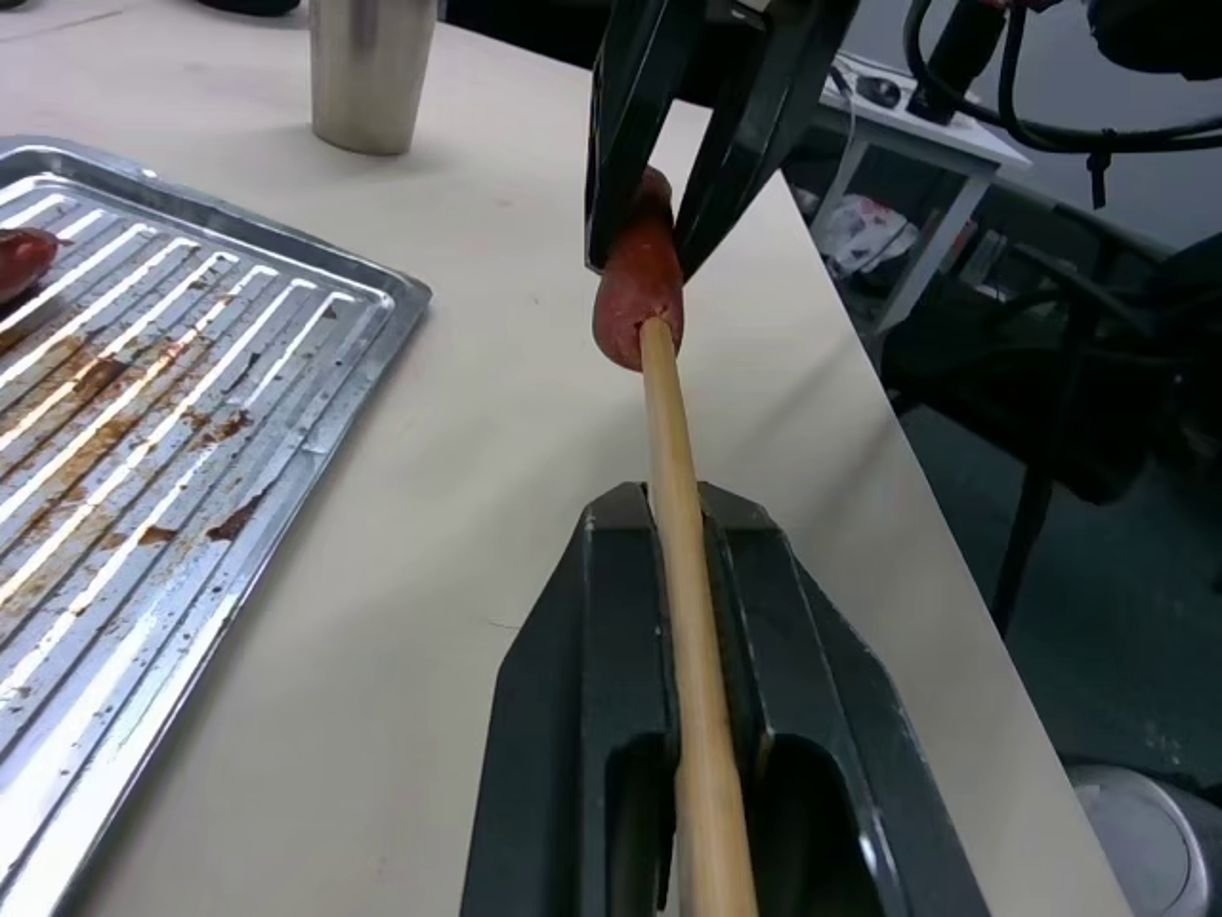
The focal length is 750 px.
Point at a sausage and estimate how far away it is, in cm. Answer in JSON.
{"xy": [642, 276], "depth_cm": 12.8}
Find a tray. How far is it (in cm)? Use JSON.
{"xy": [197, 352], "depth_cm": 21.5}
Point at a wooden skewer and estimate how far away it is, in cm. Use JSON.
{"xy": [715, 854], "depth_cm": 5.6}
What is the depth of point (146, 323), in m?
0.219
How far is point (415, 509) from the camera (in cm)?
19.5
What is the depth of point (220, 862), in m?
0.122
